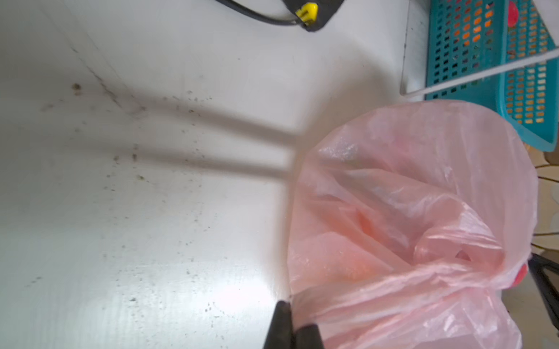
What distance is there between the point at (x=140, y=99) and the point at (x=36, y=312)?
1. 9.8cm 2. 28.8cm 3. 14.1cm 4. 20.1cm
3
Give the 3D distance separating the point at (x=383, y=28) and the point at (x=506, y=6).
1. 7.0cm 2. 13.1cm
2
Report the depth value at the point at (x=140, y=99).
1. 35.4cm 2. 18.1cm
2
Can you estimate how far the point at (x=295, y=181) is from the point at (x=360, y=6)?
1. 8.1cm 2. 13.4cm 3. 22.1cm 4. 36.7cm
3
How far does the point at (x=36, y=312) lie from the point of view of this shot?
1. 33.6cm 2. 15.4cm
2
